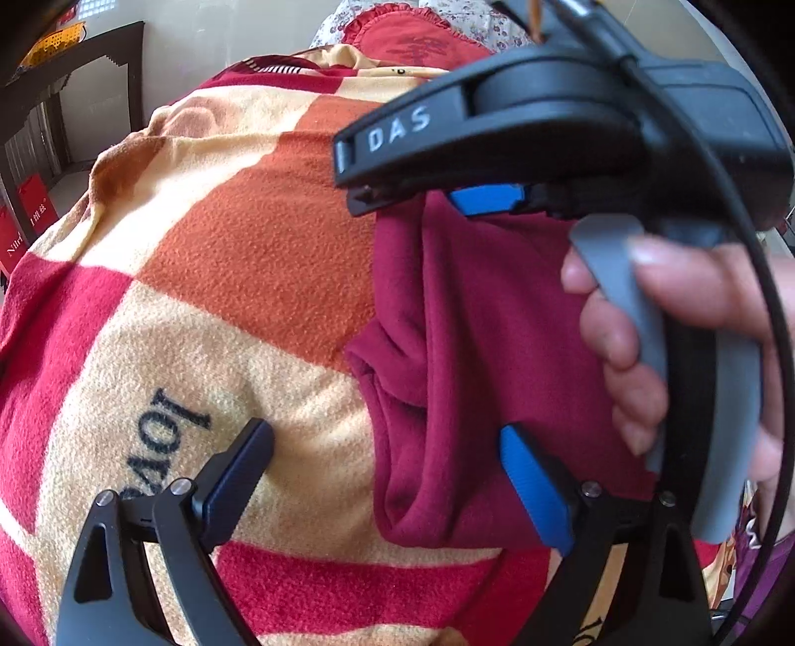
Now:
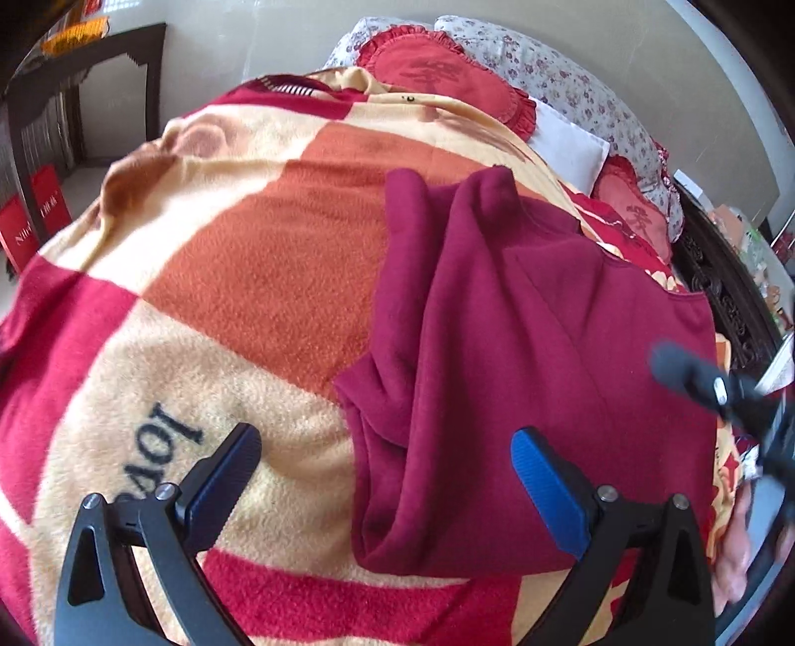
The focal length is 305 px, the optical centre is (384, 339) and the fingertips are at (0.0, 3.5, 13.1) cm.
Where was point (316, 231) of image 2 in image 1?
[315, 199]
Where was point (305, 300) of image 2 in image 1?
[309, 269]
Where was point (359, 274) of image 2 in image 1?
[364, 240]
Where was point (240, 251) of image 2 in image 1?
[237, 223]
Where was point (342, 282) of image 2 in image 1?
[347, 248]
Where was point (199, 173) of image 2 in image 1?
[190, 153]
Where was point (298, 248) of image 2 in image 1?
[299, 216]
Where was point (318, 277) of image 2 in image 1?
[322, 244]
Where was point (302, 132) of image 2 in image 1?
[293, 106]
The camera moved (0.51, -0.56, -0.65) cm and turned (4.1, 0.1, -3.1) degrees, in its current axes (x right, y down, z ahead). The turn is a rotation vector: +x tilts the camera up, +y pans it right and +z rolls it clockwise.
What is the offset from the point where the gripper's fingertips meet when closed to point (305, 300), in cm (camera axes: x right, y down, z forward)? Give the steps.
Same point in image 1: (309, 269)
Lens distortion: too large to triangulate
Depth ~ 14.3 cm
Right of the camera = (x - centre x) * depth / focal length = (305 - 384) * 14.3 / 305 = -3.7 cm
Down from the camera = (y - centre y) * depth / focal length = (300 - 339) * 14.3 / 305 = -1.8 cm
Offset = (right, down, depth) - fingertips = (-3.7, -1.8, 14.3) - (0.0, 3.5, 13.1) = (-3.7, -5.3, 1.2) cm
Would the fingertips close on that exact spot? no
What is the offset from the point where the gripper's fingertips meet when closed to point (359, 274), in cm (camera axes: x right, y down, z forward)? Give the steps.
Same point in image 1: (364, 240)
Lens distortion: too large to triangulate
Depth ~ 16.5 cm
Right of the camera = (x - centre x) * depth / focal length = (359 - 384) * 16.5 / 305 = -1.4 cm
Down from the camera = (y - centre y) * depth / focal length = (274 - 339) * 16.5 / 305 = -3.5 cm
Offset = (right, down, depth) - fingertips = (-1.4, -3.5, 16.5) - (0.0, 3.5, 13.1) = (-1.4, -7.0, 3.4) cm
Would the fingertips close on that exact spot? no
